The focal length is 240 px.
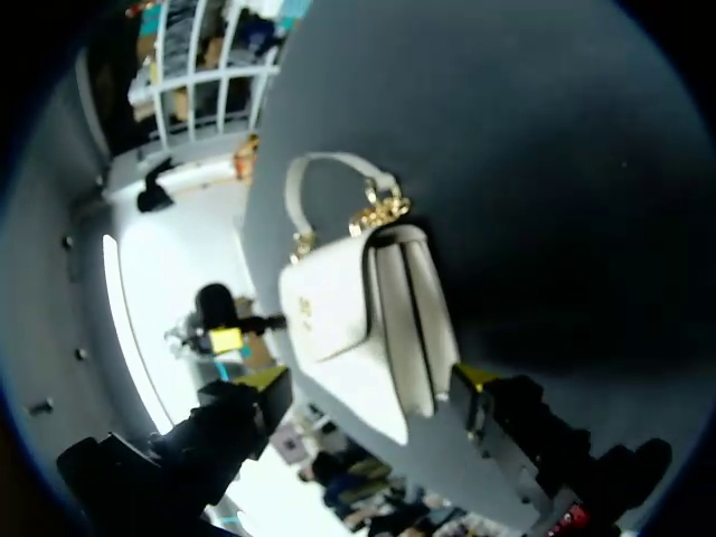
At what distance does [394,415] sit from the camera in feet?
0.404

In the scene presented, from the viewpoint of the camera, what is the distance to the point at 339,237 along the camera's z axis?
0.728 ft

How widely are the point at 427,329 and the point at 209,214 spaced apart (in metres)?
3.069

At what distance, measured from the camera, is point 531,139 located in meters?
0.069

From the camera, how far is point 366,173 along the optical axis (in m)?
0.145

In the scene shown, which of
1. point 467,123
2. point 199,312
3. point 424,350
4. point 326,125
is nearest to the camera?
point 467,123

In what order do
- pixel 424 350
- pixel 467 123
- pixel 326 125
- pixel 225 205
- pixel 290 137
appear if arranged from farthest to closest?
pixel 225 205 → pixel 290 137 → pixel 326 125 → pixel 424 350 → pixel 467 123

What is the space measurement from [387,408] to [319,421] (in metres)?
2.887

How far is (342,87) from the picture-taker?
148mm

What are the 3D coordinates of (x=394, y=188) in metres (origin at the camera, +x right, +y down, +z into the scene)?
(0.015, -0.055, 0.138)

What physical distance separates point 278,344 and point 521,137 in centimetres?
100.9

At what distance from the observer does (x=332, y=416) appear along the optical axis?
55.3cm

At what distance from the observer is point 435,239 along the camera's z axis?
0.133 metres

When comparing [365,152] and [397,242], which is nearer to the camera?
[397,242]

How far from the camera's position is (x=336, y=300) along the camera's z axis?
0.449ft

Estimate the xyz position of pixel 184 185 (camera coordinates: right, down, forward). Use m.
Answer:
(-2.357, -1.192, 2.181)

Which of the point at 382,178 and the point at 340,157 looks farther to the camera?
the point at 340,157

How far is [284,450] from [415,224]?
3.277 meters

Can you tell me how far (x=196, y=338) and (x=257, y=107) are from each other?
3466 mm

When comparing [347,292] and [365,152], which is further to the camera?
[365,152]

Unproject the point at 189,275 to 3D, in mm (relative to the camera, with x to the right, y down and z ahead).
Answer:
(-1987, -34, 2095)

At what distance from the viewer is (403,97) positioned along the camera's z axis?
0.112 meters

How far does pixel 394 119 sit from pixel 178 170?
134.59 inches
